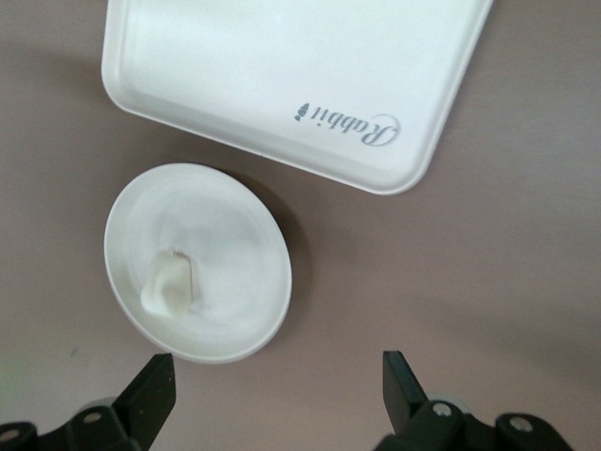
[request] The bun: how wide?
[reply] 0.046 metres
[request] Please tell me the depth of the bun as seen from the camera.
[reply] 0.350 metres
